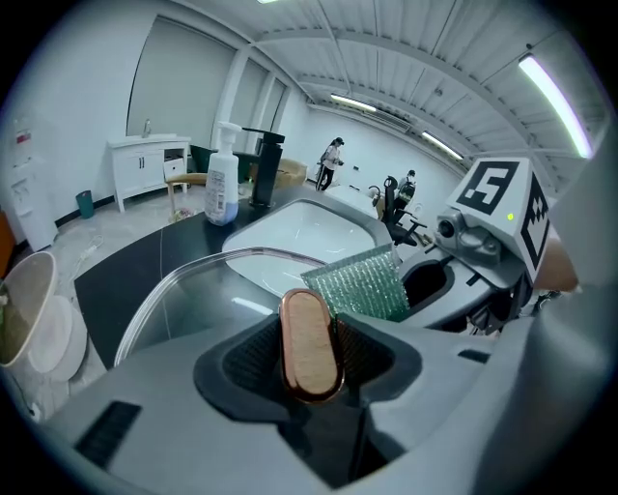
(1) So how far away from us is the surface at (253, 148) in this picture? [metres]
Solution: 3.13 m
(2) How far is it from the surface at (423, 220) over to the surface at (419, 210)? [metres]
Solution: 0.40 m
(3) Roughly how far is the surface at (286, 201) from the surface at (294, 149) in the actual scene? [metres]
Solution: 5.30 m
